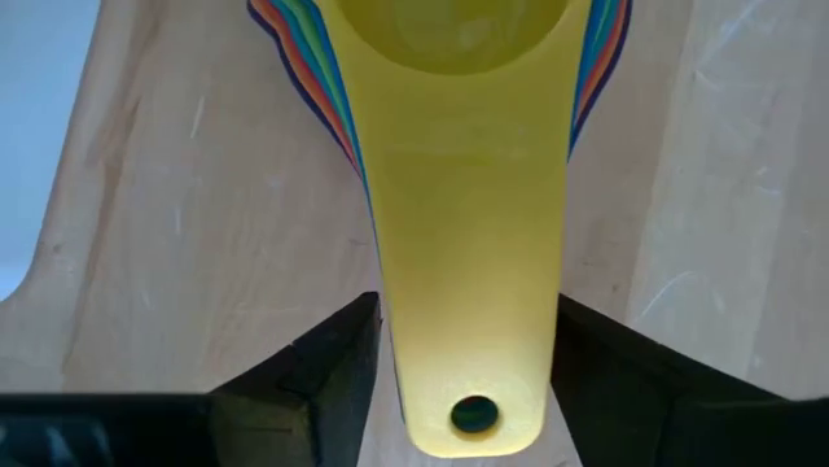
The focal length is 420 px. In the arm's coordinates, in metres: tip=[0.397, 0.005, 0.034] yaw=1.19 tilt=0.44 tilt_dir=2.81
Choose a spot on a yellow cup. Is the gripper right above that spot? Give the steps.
Yellow cup: pixel (452, 26)
Spot straight below the gripper: (456, 307)
Error right in the image: about -0.005 m
Error up in the image: about 0.042 m
Image right, in the arm's axes = (cos(yaw), sin(yaw)) = (cos(1.19), sin(1.19)) = (0.372, 0.928)
Image up, in the arm's axes = (-sin(yaw), cos(yaw)) = (-0.928, 0.372)
Move = error right * image right + error up * image up = -0.005 * (0.372, 0.928) + 0.042 * (-0.928, 0.372) = (-0.041, 0.011) m
Target = tip + move = (0.397, 0.005) + (-0.041, 0.011) = (0.356, 0.016) m
Distance to move = sqrt((-0.041)^2 + 0.011^2) = 0.042 m
Lined up (within 0.02 m)? 0.042 >= 0.02, so no
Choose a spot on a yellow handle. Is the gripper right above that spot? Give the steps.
Yellow handle: pixel (468, 260)
Spot straight below the gripper: (456, 307)
Error right in the image: about -0.001 m
Error up in the image: about 0.011 m
Image right, in the arm's axes = (cos(yaw), sin(yaw)) = (cos(1.19), sin(1.19)) = (0.372, 0.928)
Image up, in the arm's axes = (-sin(yaw), cos(yaw)) = (-0.928, 0.372)
Move = error right * image right + error up * image up = -0.001 * (0.372, 0.928) + 0.011 * (-0.928, 0.372) = (-0.011, 0.003) m
Target = tip + move = (0.397, 0.005) + (-0.011, 0.003) = (0.386, 0.008) m
Distance to move = sqrt((-0.011)^2 + 0.003^2) = 0.011 m
Lined up (within 0.02 m)? 0.011 < 0.02, so yes
